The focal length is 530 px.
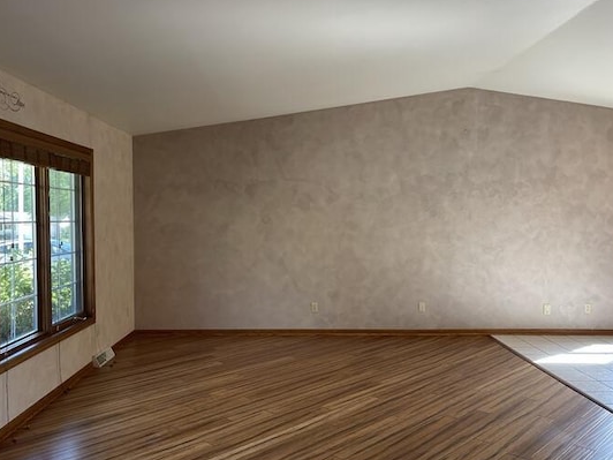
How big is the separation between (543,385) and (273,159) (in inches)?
151

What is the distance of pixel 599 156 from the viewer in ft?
21.7

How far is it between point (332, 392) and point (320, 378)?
398mm

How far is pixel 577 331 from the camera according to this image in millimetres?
6625

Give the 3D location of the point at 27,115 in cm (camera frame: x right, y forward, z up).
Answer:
(-201, 377, 82)

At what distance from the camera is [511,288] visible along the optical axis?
262 inches

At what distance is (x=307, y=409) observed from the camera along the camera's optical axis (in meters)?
4.03

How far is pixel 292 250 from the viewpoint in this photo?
21.6 ft

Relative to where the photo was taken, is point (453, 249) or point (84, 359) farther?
point (453, 249)

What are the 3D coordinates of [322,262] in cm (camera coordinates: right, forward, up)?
(19, 659, -40)

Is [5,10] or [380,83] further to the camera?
[380,83]

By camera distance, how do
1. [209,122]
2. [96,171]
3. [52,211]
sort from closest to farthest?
[52,211]
[96,171]
[209,122]

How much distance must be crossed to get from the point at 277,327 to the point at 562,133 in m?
4.26

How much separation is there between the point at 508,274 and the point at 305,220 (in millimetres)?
2598

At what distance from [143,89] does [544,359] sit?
15.2 ft

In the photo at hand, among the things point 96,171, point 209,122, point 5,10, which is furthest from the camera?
point 209,122

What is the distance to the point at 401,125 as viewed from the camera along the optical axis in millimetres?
6623

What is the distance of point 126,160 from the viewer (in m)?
6.26

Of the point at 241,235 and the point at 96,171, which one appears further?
the point at 241,235

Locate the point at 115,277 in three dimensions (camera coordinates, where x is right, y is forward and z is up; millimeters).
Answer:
(-2122, 5842, -525)

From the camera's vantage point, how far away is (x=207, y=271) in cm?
655

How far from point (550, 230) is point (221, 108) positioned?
423 cm

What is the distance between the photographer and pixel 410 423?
377 cm
